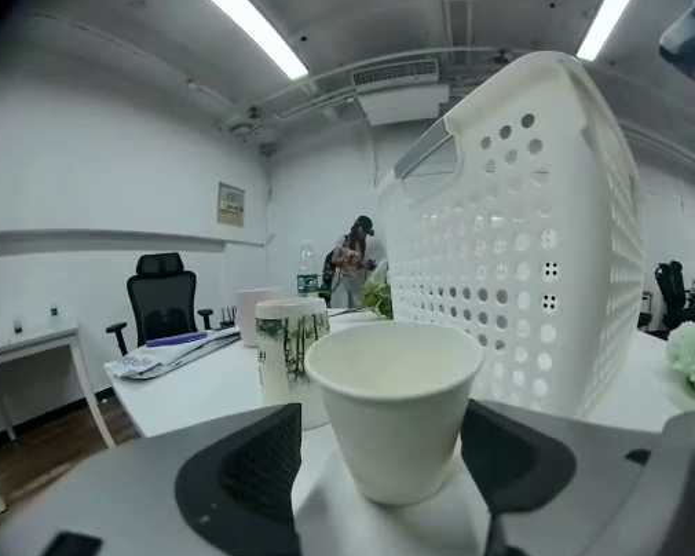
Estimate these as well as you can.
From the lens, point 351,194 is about 276 cm away.
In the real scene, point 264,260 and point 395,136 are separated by 263 cm, point to point.
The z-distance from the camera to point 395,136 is 252 cm.
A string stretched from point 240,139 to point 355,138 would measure 167 cm.
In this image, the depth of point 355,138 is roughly 273 cm.
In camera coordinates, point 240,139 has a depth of 271 cm.
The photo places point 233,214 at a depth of 272 cm.
